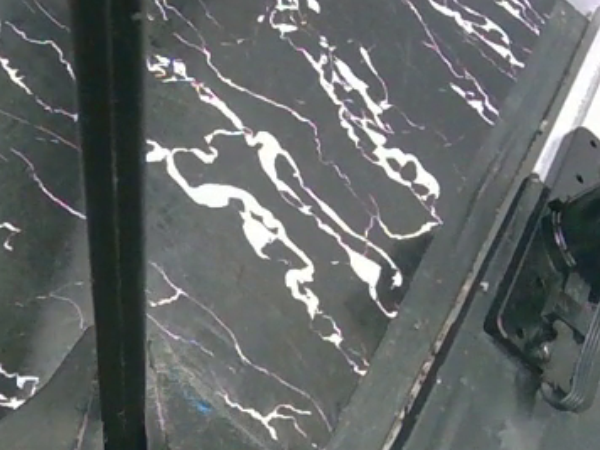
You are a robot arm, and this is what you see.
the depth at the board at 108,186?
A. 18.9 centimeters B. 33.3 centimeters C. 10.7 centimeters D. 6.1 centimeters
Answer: D
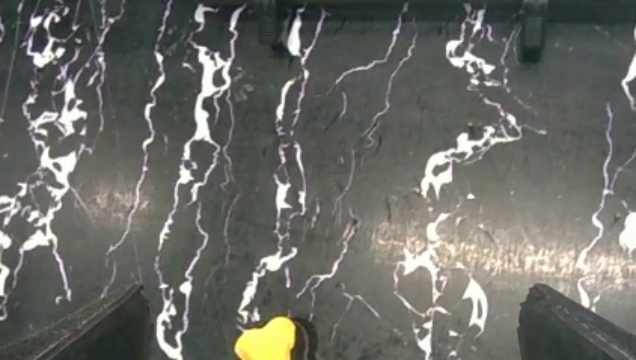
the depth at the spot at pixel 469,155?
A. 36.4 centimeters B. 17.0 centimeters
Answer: A
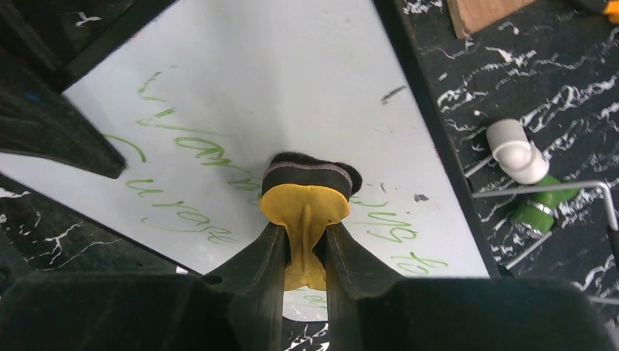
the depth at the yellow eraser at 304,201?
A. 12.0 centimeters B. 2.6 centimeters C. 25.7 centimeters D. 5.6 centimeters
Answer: A
